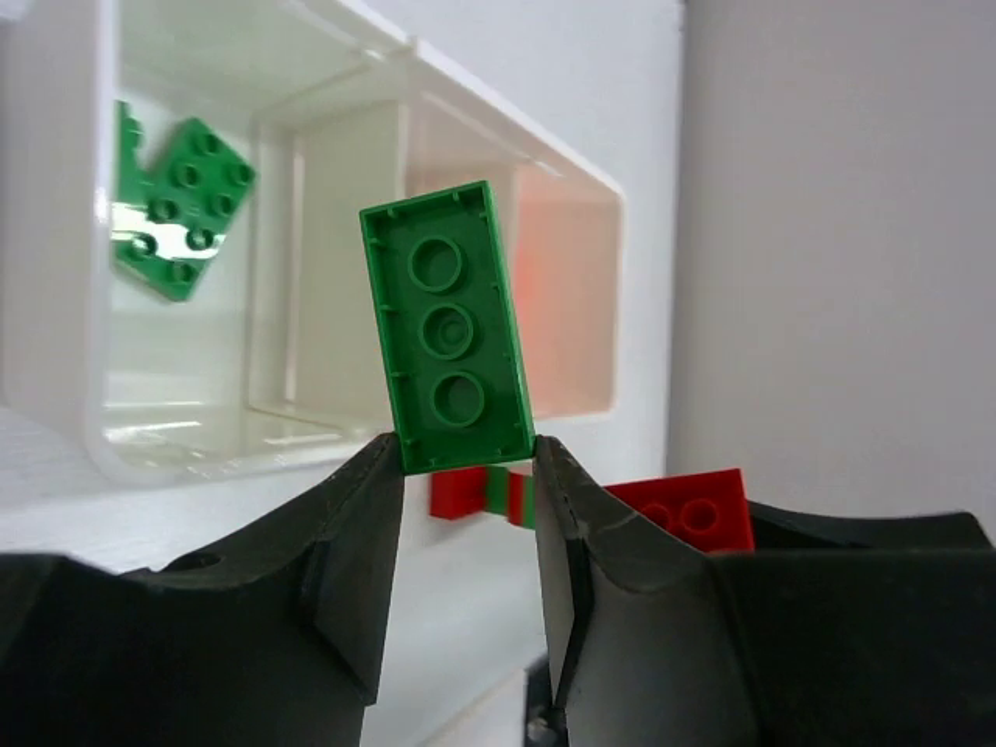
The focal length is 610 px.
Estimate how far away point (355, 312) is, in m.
0.252
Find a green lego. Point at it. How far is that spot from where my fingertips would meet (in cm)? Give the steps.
Where the fingertips would meet: pixel (476, 448), depth ≈ 14.9 cm
Green lego: pixel (447, 330), depth ≈ 14.3 cm
Forward = object depth − fingertip depth = 14.3 − 14.9 = -0.6 cm
Right of the fingertips ≈ -0.7 cm
Down from the fingertips ≈ -2.8 cm
Straight-line distance = √(forward² + right² + down²) = √((-0.6)² + (-0.7)² + (-2.8)²) = 2.9 cm
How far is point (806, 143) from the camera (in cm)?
71.4
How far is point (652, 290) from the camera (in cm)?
69.5
